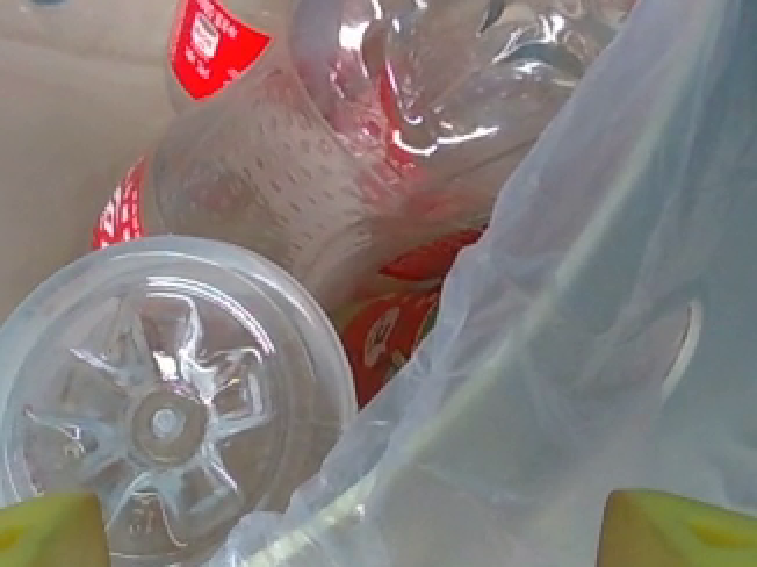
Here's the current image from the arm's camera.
Q1. Would the red label near (212, 45) survive a crop that discards the right half of the image?
A1. yes

Q2. Say someone nudges the bag near (516, 417) straight away from the middle of the picture. Would it slide right or left?
A2. right

